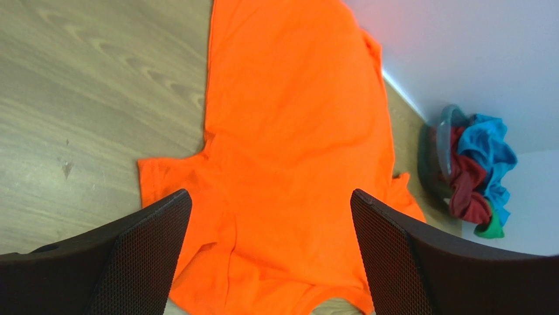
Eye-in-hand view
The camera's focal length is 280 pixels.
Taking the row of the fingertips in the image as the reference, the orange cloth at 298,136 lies above it.
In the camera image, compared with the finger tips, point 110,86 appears higher.
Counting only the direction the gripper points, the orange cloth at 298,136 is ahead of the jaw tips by 0.230 meters.
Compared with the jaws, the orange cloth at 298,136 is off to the right.
